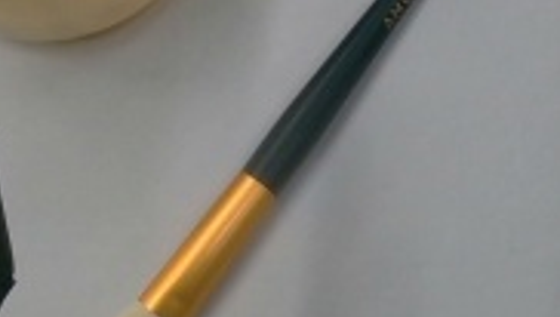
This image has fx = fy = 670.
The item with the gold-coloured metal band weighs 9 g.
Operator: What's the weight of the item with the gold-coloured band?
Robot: It weighs 9 g.
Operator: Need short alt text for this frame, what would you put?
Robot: Dark-handled brush on a pale surface
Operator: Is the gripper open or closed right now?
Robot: Can't tell, there isn't enough of the gripper in view to say.
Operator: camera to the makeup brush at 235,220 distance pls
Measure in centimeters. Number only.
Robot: 18.4
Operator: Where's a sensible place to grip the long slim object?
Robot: Around the middle of its handle
